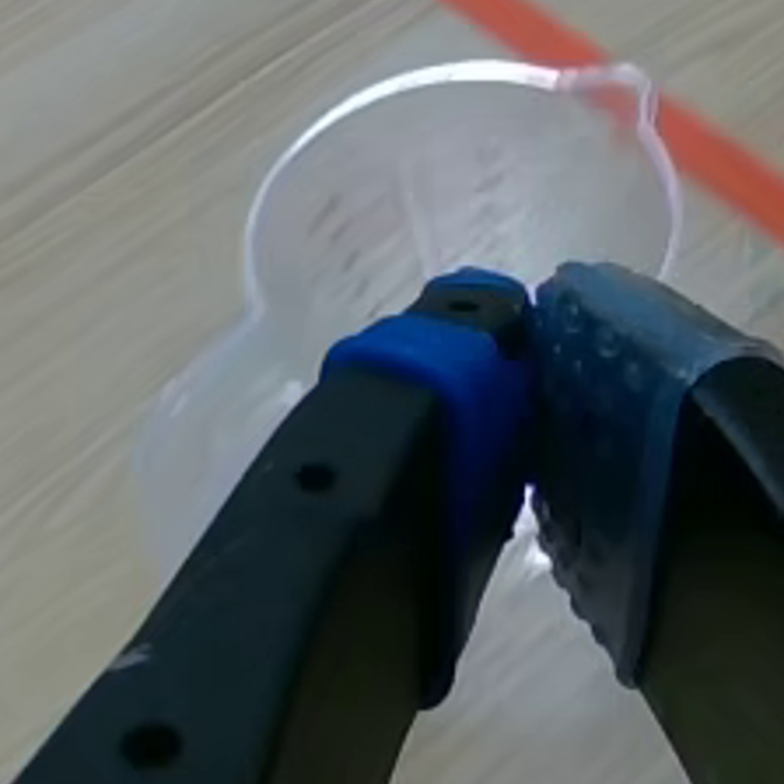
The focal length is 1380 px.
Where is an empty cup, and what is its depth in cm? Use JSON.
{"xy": [467, 190], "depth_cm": 33.5}
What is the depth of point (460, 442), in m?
0.091
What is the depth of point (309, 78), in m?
0.451
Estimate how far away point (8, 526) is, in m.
0.359
